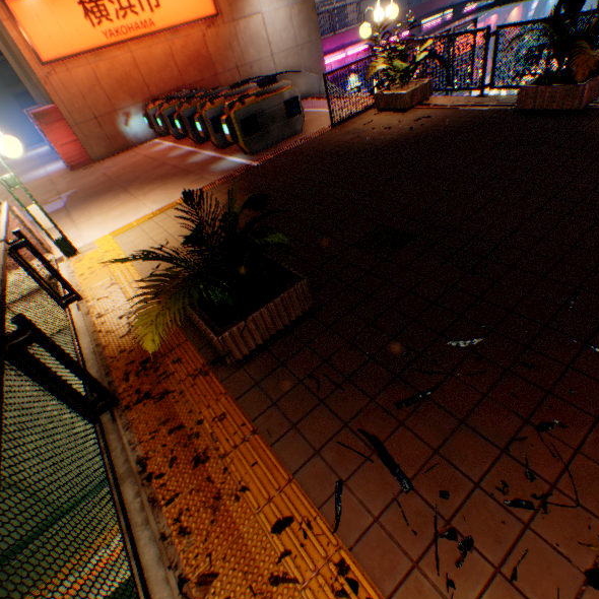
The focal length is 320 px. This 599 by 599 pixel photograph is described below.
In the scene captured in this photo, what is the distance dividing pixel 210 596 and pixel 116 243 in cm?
601

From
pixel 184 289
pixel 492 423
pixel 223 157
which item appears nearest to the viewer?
pixel 492 423

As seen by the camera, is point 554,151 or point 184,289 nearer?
point 184,289

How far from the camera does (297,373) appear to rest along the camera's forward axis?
9.61 ft

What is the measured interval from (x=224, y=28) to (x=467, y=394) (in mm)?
17026

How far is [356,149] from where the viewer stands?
22.8ft

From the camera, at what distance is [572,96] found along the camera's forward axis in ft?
17.7

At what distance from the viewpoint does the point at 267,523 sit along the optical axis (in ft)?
6.80

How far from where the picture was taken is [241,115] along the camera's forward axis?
7.85 metres

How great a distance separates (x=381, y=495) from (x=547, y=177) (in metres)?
4.64

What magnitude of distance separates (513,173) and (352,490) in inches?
189

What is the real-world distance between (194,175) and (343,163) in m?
4.12

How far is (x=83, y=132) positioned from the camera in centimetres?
1243

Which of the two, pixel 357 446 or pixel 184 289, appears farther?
pixel 184 289

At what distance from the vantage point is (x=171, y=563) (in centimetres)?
206

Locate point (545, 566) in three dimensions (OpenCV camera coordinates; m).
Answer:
(1.26, 1.37, 1.61)

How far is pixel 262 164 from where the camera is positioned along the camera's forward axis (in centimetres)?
774

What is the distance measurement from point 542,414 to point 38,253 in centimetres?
575

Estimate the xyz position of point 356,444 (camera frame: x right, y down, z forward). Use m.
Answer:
(0.42, 1.05, 2.32)

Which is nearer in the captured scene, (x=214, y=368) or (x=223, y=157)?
(x=214, y=368)

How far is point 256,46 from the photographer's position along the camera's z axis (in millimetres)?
14693

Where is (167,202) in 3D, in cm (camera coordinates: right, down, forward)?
(-295, -216, 739)

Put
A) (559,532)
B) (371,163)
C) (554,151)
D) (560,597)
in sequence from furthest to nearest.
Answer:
(371,163) → (554,151) → (559,532) → (560,597)
